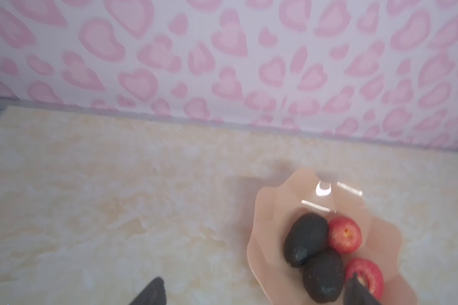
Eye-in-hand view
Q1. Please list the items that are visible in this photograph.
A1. Peach-pink bowl, two dark oval items, two red round items, marbled surface, heart-patterned backdrop, gripper tips

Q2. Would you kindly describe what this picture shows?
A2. The picture shows a scalloped peach-pink bowl containing two dark oval items and two red round items on a pale marbled surface, in front of a backdrop patterned with pink hearts.

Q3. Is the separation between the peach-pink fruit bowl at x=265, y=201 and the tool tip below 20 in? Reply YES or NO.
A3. YES.

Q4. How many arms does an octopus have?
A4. An octopus has eight arms.

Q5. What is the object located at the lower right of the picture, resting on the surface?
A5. It is a peach-pink bowl with a scalloped rim, holding dark and red round items.

